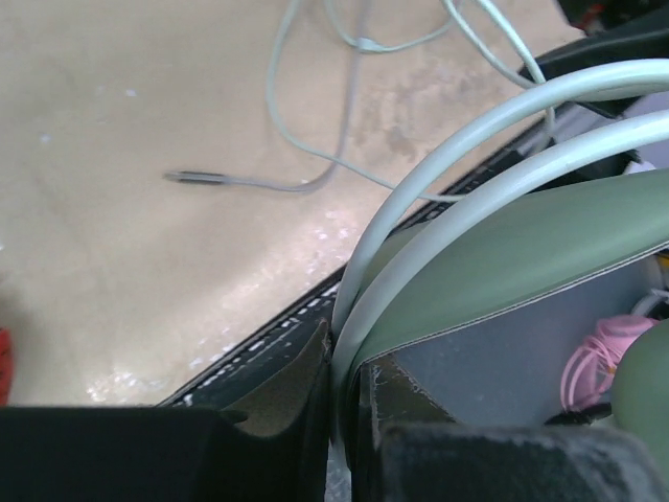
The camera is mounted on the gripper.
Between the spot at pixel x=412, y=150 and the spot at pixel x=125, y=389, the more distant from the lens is the spot at pixel x=412, y=150.
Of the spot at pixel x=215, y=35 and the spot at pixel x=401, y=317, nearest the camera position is the spot at pixel x=401, y=317.
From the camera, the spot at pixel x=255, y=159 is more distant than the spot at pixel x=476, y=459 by 15.8in.
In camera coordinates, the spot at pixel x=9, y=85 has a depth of 13.6in.
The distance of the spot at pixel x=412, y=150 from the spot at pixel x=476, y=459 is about 20.1in.
